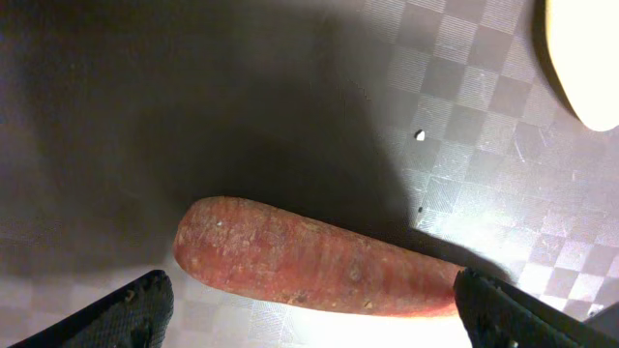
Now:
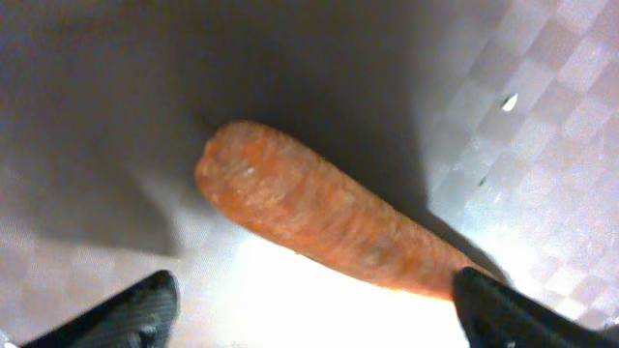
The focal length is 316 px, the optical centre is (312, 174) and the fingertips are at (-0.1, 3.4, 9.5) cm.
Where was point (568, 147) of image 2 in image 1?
[489, 159]
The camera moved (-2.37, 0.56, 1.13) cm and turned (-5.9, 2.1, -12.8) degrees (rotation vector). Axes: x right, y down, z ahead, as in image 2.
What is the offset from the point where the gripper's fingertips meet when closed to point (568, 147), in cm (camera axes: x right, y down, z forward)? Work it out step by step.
In image 1: (489, 159)
Lens distortion: small
With the camera's turn undone = (489, 159) rotated by (5.9, -2.1, 12.8) degrees = (477, 165)
Disparity in x = 477 - 568 = -91 px
Pixels from centre = 477 - 312 = 165 px
Depth = (focal length * move right - pixels from centre * move ahead) / disparity = (316 * (-2.37) - 165 * 1.13) / (-91) = (-748.92 - 186.45) / (-91) = -935.37 / (-91) = 10.3 cm
Right of the camera: about 8.5 cm
Down from the camera: about -0.9 cm
Offset = (right, down, depth) - fingertips = (8.5, -0.9, 10.3) - (-0.1, 3.4, 9.5) = (8.6, -4.3, 0.8) cm
Would closing now pinch that exact spot? no
